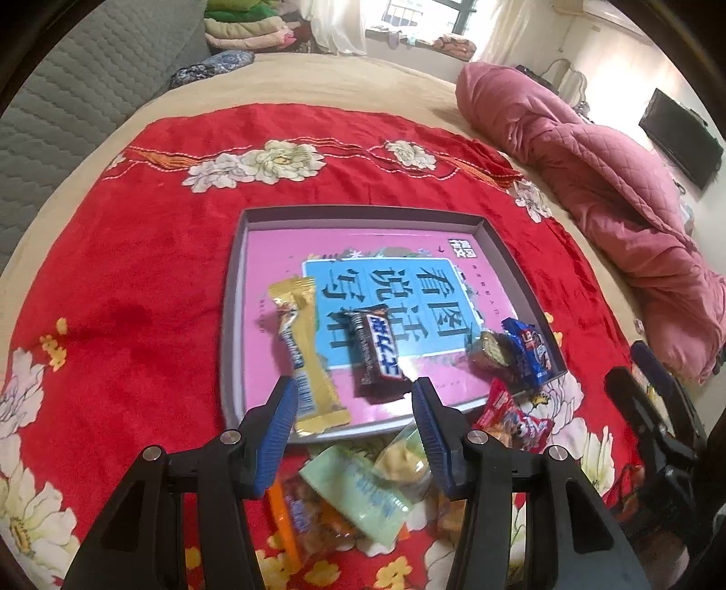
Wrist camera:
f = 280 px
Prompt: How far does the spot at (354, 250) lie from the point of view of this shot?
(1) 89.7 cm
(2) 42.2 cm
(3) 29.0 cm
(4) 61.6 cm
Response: 3

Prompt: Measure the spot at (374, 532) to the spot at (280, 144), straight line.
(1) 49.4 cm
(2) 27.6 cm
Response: 1

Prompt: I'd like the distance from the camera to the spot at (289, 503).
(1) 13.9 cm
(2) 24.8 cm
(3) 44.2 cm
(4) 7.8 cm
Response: 1

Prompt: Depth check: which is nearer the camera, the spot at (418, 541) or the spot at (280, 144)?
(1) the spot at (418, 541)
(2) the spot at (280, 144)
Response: 1

